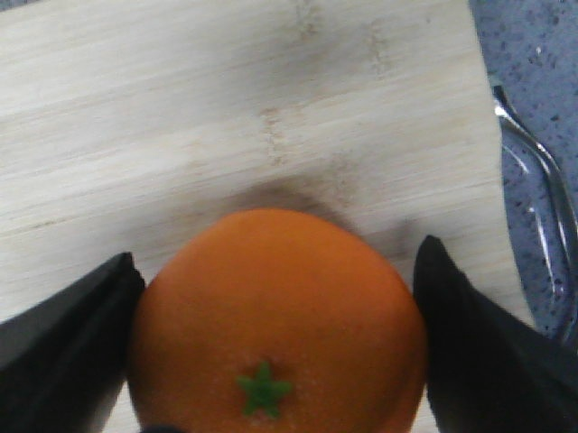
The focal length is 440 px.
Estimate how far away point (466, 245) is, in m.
0.138
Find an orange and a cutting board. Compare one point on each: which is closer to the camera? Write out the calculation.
Orange: pixel (275, 290), depth ≈ 8.8 cm
Cutting board: pixel (157, 117), depth ≈ 14.0 cm
Depths: 8.8 < 14.0
Closer: orange
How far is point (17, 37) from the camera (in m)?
0.140
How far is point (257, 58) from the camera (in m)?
0.138
